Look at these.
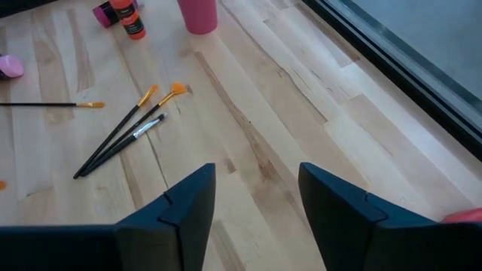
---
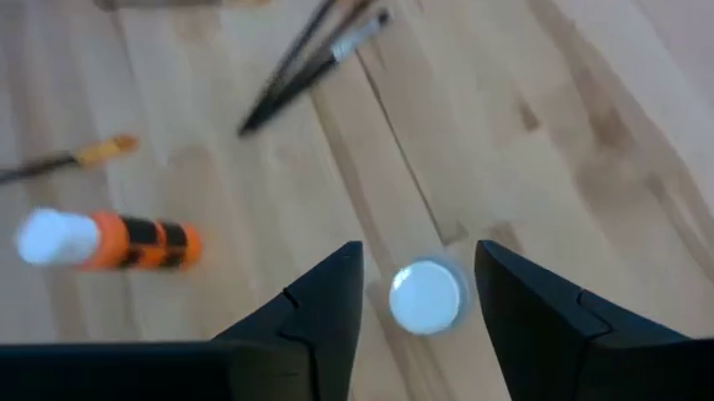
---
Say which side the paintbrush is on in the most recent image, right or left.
Left.

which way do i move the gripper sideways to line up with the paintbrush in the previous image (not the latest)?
Left.

